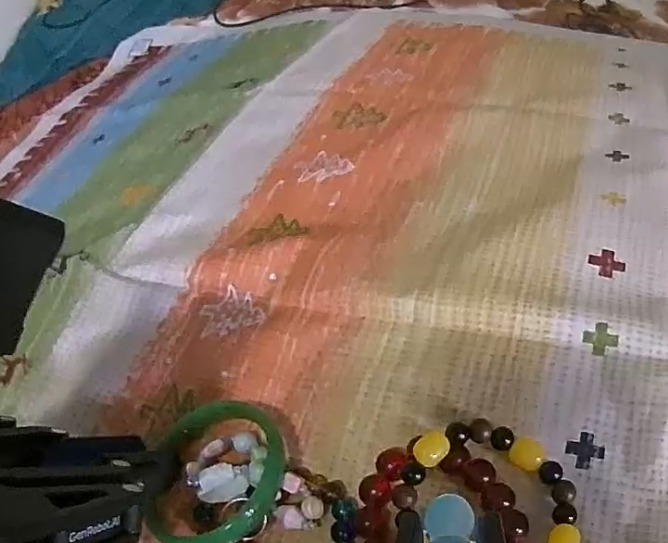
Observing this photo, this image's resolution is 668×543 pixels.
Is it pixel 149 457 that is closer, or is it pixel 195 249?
pixel 149 457

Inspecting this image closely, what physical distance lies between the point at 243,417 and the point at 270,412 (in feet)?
0.045

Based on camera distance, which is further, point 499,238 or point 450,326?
point 499,238

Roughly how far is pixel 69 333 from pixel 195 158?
0.174 metres

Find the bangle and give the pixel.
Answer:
[219,479]

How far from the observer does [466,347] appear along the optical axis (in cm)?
25.6

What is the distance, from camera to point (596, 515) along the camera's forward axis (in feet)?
0.608

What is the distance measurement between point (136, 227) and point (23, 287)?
0.835ft

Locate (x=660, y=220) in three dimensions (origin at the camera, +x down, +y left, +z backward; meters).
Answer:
(-0.037, -0.186, -0.294)

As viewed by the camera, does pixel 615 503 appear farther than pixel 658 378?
No

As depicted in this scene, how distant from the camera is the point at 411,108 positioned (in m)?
0.430

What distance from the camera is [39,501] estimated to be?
133mm

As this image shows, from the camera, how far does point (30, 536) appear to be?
12.0 cm

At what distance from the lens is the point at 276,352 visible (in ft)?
0.926

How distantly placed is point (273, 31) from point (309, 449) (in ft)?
1.752

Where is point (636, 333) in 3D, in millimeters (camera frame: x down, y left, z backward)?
(25, -139, -237)

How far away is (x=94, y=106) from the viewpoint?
61.5 centimetres

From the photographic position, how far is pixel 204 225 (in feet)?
1.217
